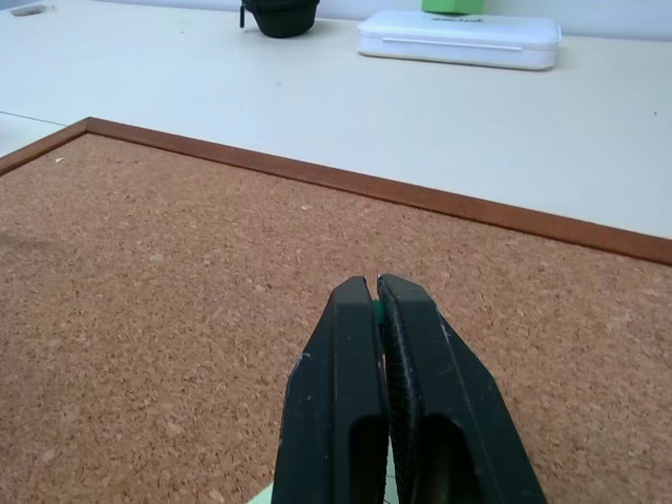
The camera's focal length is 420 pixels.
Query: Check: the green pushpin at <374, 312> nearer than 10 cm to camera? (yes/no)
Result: yes
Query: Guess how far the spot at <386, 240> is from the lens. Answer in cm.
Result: 18.9 cm
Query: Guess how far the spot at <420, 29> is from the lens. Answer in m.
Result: 0.365 m
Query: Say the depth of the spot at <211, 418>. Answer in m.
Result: 0.127 m
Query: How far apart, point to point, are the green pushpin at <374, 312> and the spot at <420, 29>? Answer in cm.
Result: 36.3 cm
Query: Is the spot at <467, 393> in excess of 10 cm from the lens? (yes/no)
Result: no
